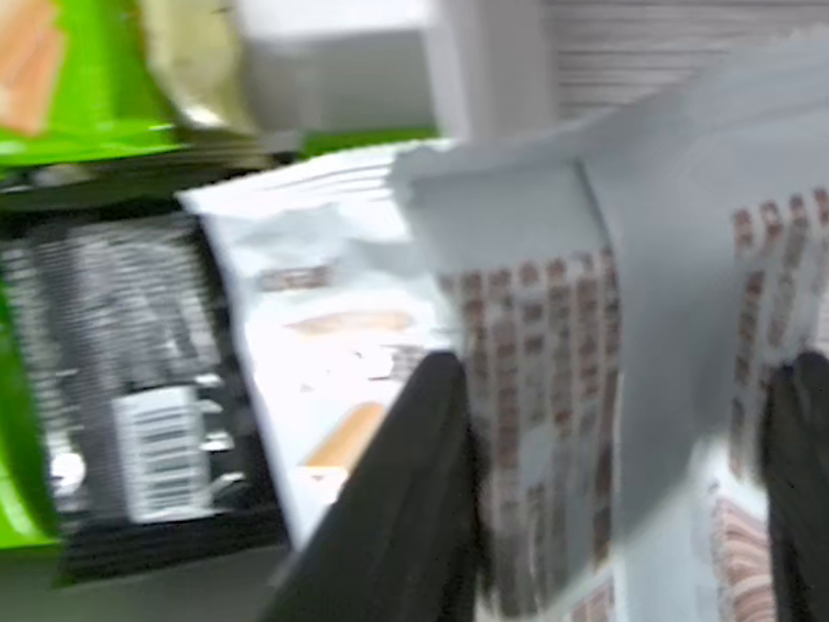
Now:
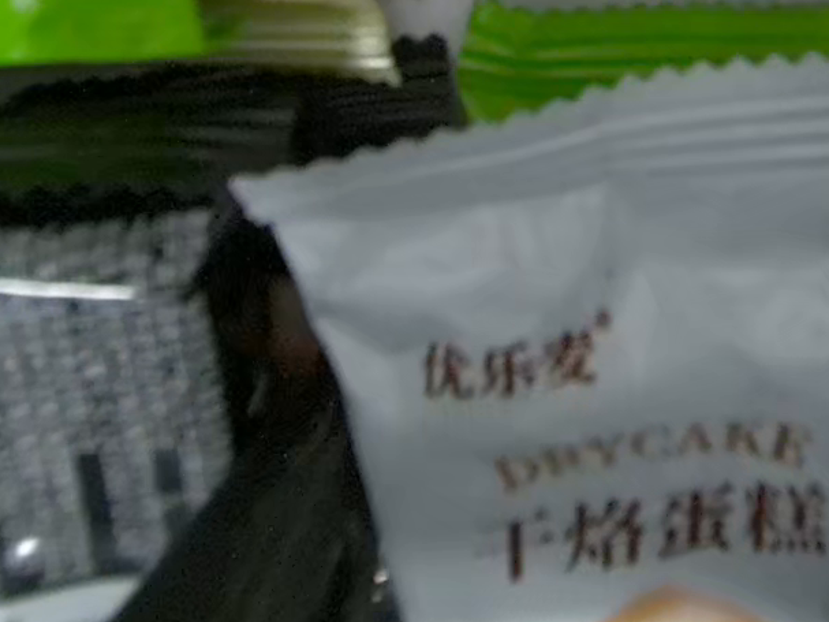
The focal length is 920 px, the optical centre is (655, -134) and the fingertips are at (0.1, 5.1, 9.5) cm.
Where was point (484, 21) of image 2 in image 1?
[307, 142]
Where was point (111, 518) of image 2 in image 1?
[165, 354]
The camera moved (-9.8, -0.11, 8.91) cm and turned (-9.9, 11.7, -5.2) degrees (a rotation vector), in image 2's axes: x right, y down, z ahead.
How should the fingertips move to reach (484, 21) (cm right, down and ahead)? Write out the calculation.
In image 1: (307, 142)
Lens distortion: small
Without the rotation = (307, 142) rotated by (9.9, -11.7, 5.2) degrees = (69, -48)
Disparity in x = 69 - 484 = -415 px
Pixels from centre = 69 - 655 = -586 px
Depth = (focal length · move right - pixels from centre · move ahead) / disparity = (920 · (-9.8) - (-586) · 8.91) / (-415) = (-9016 - (-5221.26)) / (-415) = -3794.74 / (-415) = 9.1 cm
Right of the camera = (x - centre x) · depth / focal length = (484 - 655) · 9.1 / 920 = -1.7 cm
Down from the camera = (y - centre y) · depth / focal length = (21 - (-134)) · 9.1 / 920 = 1.5 cm
From the fingertips = (right, down, depth) - fingertips = (-1.7, 1.5, 9.1) - (0.1, 5.1, 9.5) = (-1.8, -3.6, -0.4) cm
Between the fingers? no
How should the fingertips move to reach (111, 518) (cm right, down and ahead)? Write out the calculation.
In image 1: (165, 354)
Lens distortion: small, but non-square pixels can throw off triangulation
Estimated depth ≈ 7.6 cm
Right of the camera ≈ -4.5 cm
Down from the camera ≈ 5.0 cm
From the fingertips = (right, down, depth) - fingertips = (-4.5, 5.0, 7.6) - (0.1, 5.1, 9.5) = (-4.6, -0.1, -1.9) cm
Between the fingers? maybe
